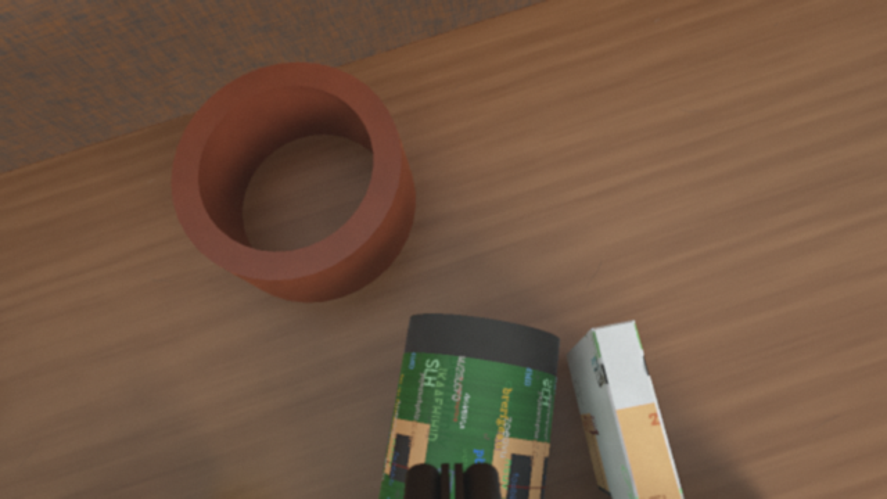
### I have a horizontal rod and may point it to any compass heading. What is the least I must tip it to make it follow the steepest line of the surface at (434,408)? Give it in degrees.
24

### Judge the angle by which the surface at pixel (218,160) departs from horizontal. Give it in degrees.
90

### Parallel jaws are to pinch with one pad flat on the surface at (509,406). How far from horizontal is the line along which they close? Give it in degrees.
64

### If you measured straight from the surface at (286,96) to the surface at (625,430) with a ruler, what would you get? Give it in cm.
20.0

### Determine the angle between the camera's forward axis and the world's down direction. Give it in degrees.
17

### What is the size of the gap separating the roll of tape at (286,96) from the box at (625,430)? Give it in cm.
9.1

